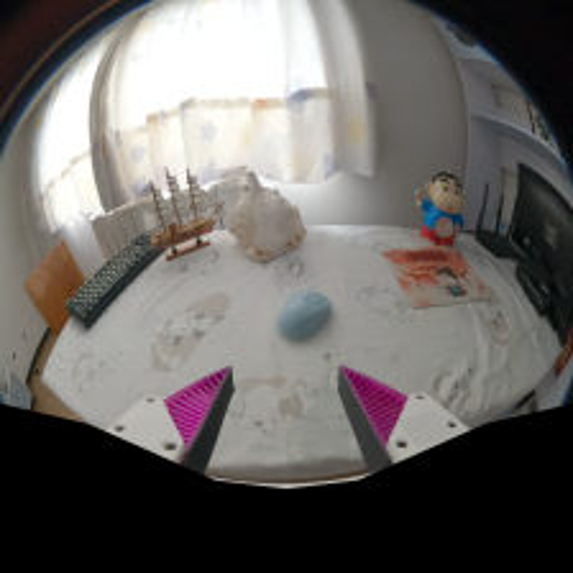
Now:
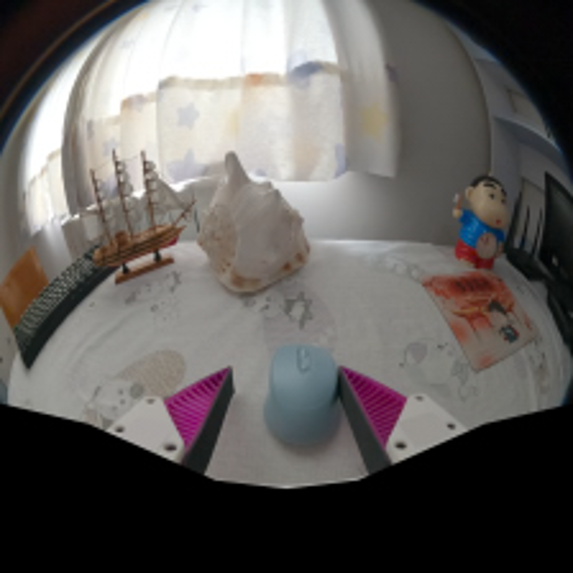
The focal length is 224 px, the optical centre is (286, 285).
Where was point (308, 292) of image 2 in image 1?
[302, 259]
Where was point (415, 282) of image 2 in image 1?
[378, 253]
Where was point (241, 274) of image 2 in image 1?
[261, 249]
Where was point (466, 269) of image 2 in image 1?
[426, 245]
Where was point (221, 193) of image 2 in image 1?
[245, 197]
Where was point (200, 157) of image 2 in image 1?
[220, 164]
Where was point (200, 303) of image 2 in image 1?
[235, 267]
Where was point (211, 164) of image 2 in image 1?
[228, 169]
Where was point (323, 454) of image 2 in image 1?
[308, 337]
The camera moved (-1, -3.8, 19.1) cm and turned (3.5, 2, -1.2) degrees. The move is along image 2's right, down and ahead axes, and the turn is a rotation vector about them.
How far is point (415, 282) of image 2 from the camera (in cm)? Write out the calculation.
Match in image 1: (378, 253)
Lens distortion: too large to triangulate
Estimated depth ≈ 33.0 cm
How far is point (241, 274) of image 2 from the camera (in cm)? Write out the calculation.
Match in image 1: (261, 249)
Lens distortion: small
Without the rotation = (261, 249) rotated by (-3.5, -2, 1.2) degrees = (254, 262)
Disparity in x = 254 − 241 = 13 px
Pixels from centre = 254 − 286 = -32 px
Depth = (focal length × move right − pixels from centre × move ahead) / disparity = (224 × (-1) − (-32) × 19.1) / 13 = (-224 − (-611.2)) / 13 = 387.2 / 13 = 29.8 cm
